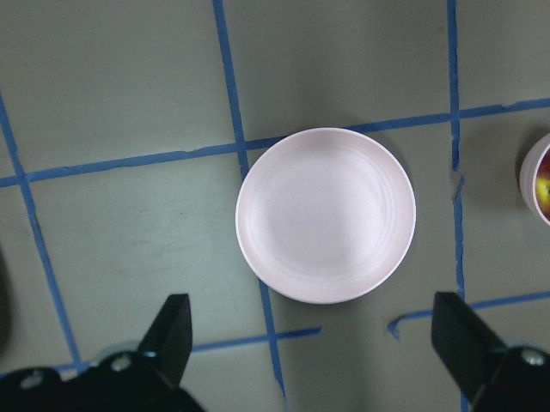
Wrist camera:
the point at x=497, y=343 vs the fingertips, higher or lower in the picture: lower
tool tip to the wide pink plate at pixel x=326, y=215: 0.300 meters
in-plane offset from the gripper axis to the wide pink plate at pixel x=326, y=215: right by 0.032 meters, then down by 0.036 meters
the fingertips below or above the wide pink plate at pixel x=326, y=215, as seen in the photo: below
